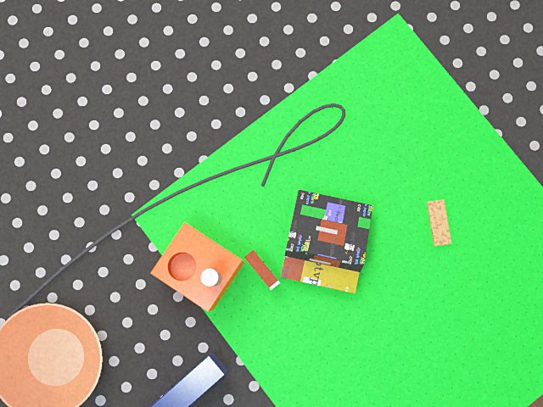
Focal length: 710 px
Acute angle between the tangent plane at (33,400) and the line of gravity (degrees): 36°
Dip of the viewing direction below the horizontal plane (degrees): 83°
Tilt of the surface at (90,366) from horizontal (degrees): 52°
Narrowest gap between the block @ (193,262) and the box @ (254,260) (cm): 0.4 cm
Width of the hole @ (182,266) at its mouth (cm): 3.4 cm
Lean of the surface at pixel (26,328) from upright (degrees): 38°
